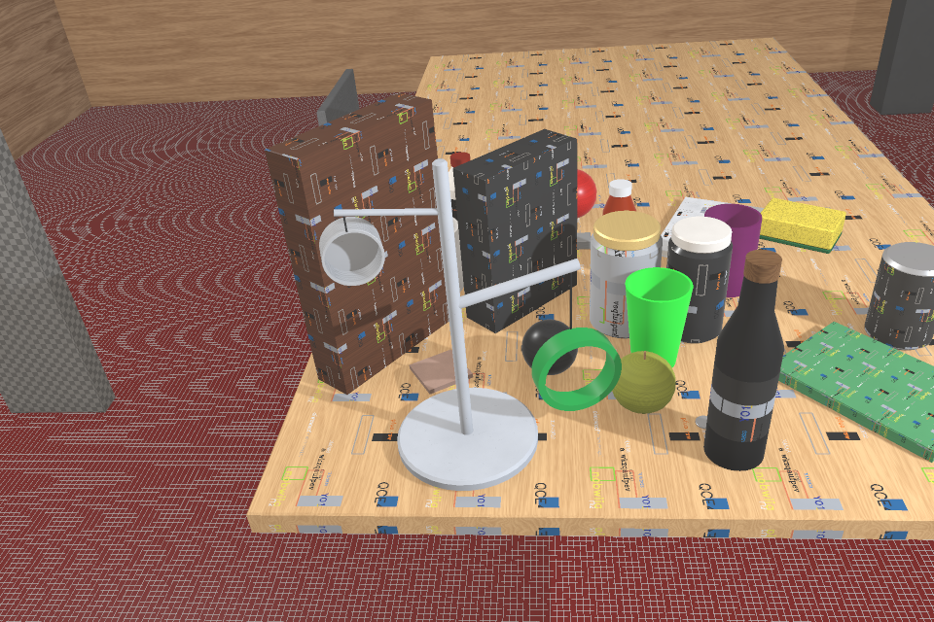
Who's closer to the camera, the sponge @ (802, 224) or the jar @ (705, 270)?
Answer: The jar
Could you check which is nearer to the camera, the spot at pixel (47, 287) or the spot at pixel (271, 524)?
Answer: The spot at pixel (271, 524)
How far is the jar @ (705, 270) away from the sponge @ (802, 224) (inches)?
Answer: Approx. 12.2 in
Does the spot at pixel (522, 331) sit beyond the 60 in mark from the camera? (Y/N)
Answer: N
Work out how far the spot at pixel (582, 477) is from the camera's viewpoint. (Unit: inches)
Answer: Approx. 31.1 in
